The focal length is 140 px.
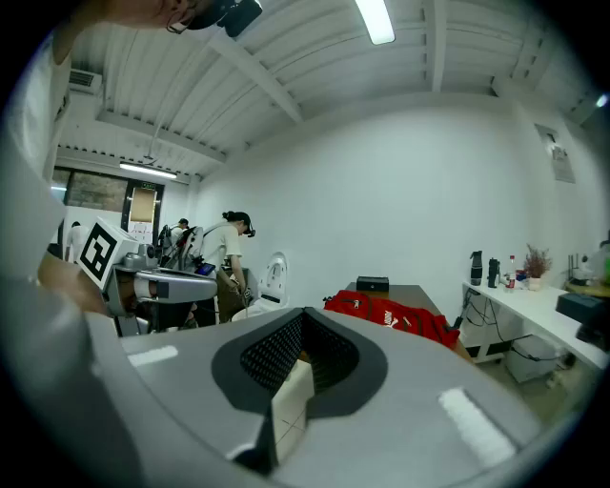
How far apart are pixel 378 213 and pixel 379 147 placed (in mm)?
664

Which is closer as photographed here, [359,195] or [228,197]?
[359,195]

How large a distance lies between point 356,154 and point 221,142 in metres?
2.425

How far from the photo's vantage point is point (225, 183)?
2.461m

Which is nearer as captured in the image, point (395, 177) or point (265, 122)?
point (395, 177)

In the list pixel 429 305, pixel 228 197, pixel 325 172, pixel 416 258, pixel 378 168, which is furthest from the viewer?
pixel 228 197

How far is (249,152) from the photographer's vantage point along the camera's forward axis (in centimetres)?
214.6

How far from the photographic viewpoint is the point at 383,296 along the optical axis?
2.826 ft

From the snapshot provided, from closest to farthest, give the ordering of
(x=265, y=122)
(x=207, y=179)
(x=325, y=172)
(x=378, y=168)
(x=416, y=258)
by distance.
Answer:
1. (x=416, y=258)
2. (x=378, y=168)
3. (x=325, y=172)
4. (x=265, y=122)
5. (x=207, y=179)

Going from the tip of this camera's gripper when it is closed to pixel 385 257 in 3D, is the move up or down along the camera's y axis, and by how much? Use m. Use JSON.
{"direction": "down", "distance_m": 0.087}

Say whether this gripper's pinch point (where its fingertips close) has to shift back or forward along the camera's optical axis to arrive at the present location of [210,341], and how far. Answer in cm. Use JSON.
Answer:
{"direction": "back", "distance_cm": 5.6}

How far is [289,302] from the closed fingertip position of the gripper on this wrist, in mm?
1598

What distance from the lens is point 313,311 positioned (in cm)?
10.3

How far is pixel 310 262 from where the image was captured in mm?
1466

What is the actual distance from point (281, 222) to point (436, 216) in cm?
153.4

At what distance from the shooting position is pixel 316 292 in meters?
1.411

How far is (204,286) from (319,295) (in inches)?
53.61

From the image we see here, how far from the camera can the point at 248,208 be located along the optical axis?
2.025 metres

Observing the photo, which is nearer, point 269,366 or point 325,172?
point 269,366

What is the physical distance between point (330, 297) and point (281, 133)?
7.213ft

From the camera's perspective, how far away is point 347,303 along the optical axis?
1.678ft

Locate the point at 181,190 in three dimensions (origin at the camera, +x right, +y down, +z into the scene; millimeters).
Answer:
(-3435, -1421, 3159)

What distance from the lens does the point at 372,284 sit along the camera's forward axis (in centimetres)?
99.8

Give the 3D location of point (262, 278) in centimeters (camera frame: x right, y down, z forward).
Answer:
(-50.4, 44.5, 163.8)

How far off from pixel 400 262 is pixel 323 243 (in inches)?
28.18

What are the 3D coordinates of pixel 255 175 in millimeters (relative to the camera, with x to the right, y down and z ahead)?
(-738, -980, 1992)

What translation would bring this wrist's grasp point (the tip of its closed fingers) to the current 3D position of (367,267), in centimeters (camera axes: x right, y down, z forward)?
(54.9, 17.5, 108.1)
